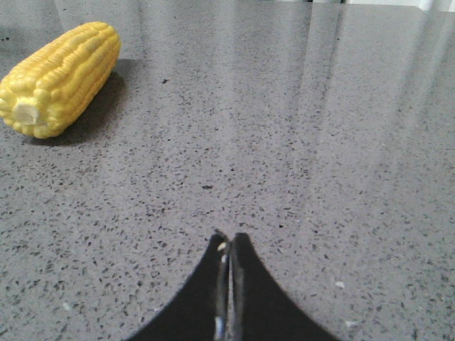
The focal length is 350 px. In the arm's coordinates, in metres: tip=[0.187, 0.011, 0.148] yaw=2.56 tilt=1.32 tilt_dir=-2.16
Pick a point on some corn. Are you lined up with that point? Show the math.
Corn: pixel (61, 79)
Spot straight below the gripper: (232, 325)
Offset right in the picture ≈ -0.106 m
Offset up in the picture ≈ 0.139 m
Picture right, in the arm's axes = (cos(yaw), sin(yaw)) = (cos(2.56), sin(2.56)) = (-0.836, 0.549)
Picture up, in the arm's axes = (-sin(yaw), cos(yaw)) = (-0.549, -0.836)
Move = offset right × picture right + offset up × picture up = -0.106 × (-0.836, 0.549) + 0.139 × (-0.549, -0.836) = (0.012, -0.174) m
Target = tip + move = (0.187, 0.011) + (0.012, -0.174) = (0.199, -0.163) m
Distance to move = √(0.012² + (-0.174)²) = 0.174 m
Lined up (within 0.02 m)? 0.174 ≥ 0.02, so no
